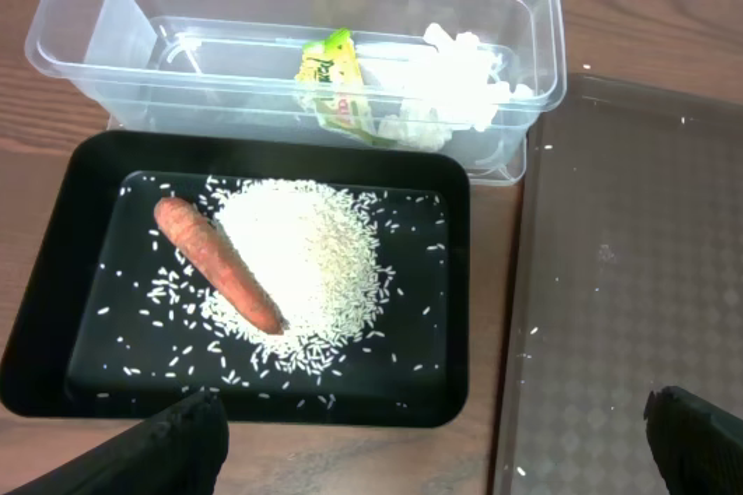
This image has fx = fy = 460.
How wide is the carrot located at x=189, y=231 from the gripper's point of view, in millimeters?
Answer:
25 mm
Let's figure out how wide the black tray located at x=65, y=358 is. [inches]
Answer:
7.6 in
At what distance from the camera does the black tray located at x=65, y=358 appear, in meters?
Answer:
0.294 m
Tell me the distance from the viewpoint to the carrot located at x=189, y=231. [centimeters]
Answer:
30.9 cm
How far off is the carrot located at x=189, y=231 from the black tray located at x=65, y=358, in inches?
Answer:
4.5 in
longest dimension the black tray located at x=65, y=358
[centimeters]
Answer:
27.7 cm
